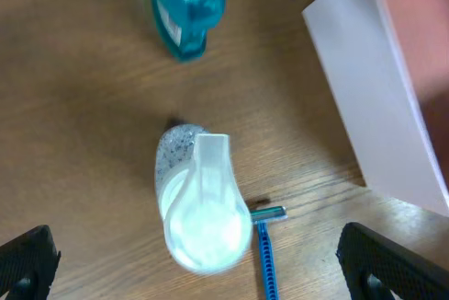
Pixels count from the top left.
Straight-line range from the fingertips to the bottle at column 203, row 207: 2.2 centimetres.
